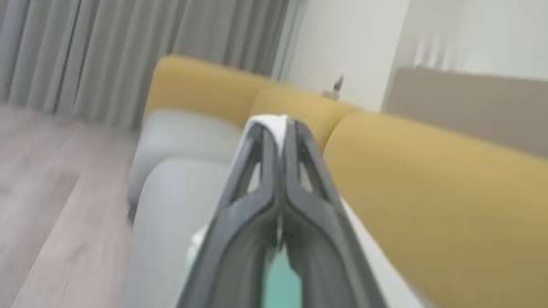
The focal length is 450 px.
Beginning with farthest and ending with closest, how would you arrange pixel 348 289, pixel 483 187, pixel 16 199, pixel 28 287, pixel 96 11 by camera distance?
pixel 96 11 > pixel 16 199 > pixel 28 287 > pixel 483 187 > pixel 348 289

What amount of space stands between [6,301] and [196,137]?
101.2 cm

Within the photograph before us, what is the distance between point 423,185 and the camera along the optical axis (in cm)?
112.0

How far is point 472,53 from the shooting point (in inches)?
73.06

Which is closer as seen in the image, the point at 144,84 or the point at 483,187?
the point at 483,187

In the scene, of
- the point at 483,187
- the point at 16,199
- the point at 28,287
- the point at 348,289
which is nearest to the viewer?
the point at 348,289

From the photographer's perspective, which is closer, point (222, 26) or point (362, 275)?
point (362, 275)

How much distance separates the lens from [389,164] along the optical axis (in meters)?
1.285

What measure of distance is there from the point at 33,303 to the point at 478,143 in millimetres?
1183

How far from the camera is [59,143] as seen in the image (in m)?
2.634

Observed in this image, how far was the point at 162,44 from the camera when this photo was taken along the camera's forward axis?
3.489 metres

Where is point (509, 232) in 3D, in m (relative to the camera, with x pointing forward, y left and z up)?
(0.850, -0.439, -0.146)

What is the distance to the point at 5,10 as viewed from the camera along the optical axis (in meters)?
3.129

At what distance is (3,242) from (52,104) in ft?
7.291

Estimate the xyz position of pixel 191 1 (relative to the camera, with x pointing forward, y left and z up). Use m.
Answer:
(3.475, 0.659, 1.216)

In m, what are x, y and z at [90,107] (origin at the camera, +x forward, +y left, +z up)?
(3.444, 1.408, 0.362)

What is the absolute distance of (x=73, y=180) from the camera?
2114 millimetres

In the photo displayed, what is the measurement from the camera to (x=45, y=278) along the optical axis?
1.288 metres

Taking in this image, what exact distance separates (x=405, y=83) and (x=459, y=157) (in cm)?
83.6

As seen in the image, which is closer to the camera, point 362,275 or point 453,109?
point 362,275

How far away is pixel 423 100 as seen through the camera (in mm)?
1713

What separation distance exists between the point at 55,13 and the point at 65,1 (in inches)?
4.40

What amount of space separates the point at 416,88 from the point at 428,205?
0.815 m
